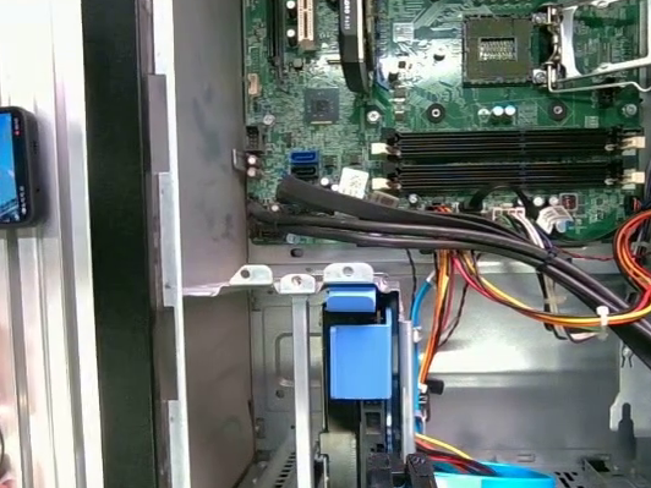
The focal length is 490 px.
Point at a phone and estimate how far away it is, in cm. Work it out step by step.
Position in the image: (9, 191)
Opposite edges: (9, 107), (9, 226)
Apparent span = 226 - 107 = 119 px
True span: about 7.9 cm
Depth = focal length * true span / apparent span = 490 * 7.9 / 119 = 32.5 cm
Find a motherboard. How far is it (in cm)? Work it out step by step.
Position in the image: (395, 94)
Opposite edges: (245, 111), (640, 111)
Apparent span = 640 - 245 = 395 px
True span: about 24.5 cm
Depth = focal length * true span / apparent span = 490 * 24.5 / 395 = 30.4 cm
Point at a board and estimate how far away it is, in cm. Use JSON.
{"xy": [302, 107], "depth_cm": 30.5}
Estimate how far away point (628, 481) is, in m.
0.303
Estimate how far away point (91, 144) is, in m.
0.154
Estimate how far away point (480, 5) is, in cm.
29.6
